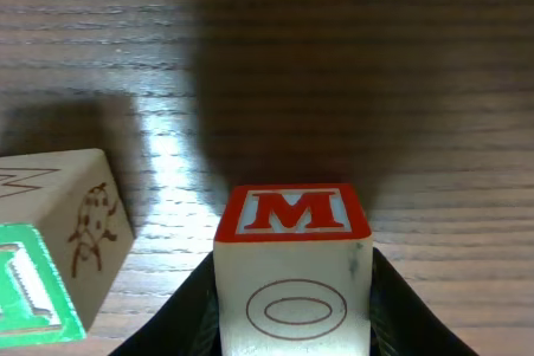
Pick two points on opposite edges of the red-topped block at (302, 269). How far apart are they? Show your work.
Actual size ≈ 3.0 cm
Endpoints: (216, 269), (371, 269)
Apparent size = 371 - 216 = 155 px
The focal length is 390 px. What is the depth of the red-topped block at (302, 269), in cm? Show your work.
Distance = focal length · actual size / apparent size = 390 · 3.0 / 155 = 7.5 cm
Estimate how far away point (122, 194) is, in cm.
9.8
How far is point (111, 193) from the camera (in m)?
0.094
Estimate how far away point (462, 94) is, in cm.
8.9
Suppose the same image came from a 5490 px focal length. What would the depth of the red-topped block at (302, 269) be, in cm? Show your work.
Distance = focal length · actual size / apparent size = 5490 · 3.0 / 155 = 106.3 cm
